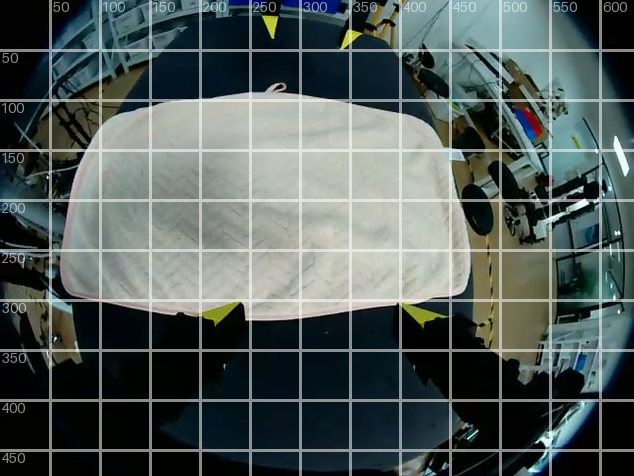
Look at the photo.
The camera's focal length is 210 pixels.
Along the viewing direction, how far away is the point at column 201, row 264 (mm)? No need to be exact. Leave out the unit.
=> 202
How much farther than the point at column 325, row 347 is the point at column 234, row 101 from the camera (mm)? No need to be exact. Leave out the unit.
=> 41
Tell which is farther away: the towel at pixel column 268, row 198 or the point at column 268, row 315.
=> towel at pixel column 268, row 198
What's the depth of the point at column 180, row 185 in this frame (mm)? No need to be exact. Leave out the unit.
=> 217
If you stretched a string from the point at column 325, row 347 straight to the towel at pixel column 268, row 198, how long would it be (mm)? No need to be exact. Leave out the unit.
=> 187
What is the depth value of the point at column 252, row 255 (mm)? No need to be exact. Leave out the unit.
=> 218
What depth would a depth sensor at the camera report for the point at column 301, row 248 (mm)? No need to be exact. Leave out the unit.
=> 233
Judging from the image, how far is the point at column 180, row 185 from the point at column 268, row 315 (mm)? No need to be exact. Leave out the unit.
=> 195
